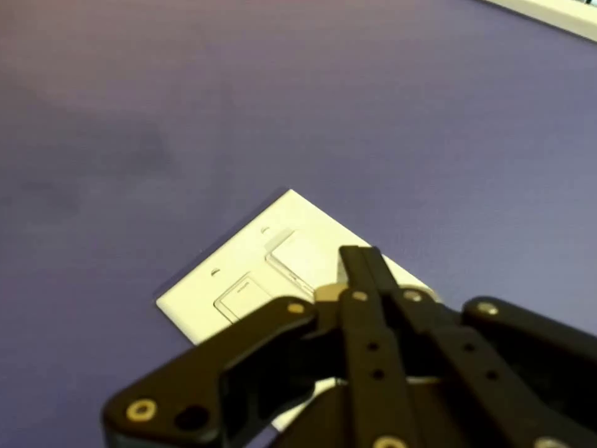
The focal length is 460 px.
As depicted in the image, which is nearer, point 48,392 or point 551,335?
point 551,335

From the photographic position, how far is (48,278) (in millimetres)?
300

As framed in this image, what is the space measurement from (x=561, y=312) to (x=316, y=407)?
251mm

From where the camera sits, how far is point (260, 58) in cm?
43.0

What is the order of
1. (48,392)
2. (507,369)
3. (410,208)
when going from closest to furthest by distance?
(507,369) < (48,392) < (410,208)

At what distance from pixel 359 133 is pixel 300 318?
0.277m

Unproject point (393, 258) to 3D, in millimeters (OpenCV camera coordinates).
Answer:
(63, 23, 306)

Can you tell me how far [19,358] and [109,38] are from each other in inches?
12.81

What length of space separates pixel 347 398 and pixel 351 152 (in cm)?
29.2

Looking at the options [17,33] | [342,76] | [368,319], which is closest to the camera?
[368,319]

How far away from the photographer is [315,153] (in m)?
0.360

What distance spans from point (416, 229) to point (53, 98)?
0.334m

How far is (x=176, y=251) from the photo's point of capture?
1.023 ft

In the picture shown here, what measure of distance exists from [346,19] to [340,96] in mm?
120

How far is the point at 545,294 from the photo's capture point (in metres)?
0.291

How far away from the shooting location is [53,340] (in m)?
0.276

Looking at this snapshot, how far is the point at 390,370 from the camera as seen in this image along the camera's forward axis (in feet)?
0.297

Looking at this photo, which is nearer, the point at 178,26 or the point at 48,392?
the point at 48,392

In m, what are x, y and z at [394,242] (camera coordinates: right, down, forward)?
(0.065, 0.013, 0.314)

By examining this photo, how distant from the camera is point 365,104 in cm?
39.0

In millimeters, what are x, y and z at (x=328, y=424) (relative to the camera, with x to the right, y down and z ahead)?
(5, 37, 84)

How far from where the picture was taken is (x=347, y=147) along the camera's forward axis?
36.2cm
